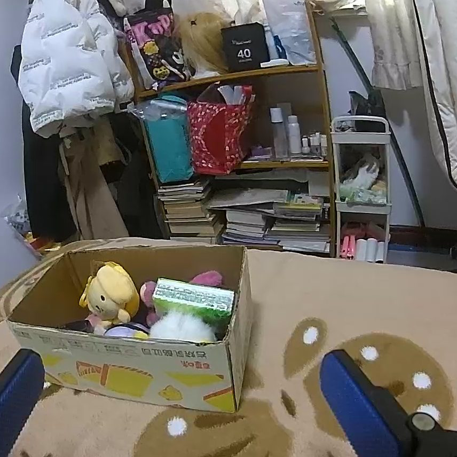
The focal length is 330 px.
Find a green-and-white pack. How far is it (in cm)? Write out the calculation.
Pixel: (195, 301)
Endpoints: (153, 297), (232, 317)
Apparent size = √((232 − 153)² + (317 − 297)²) = 81 px
Actual size ≈ 7.5 cm
Distance from the camera = focal length × actual size ÷ apparent size = 330 × 7.5 ÷ 81 = 30.6 cm
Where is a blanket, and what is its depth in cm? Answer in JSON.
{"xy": [370, 308], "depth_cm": 38.0}
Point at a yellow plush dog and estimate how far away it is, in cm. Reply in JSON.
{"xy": [111, 298], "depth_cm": 35.3}
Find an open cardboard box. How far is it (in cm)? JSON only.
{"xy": [141, 373], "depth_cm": 29.7}
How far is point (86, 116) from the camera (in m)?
1.106
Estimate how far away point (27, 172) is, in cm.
119.4
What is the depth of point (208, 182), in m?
1.232
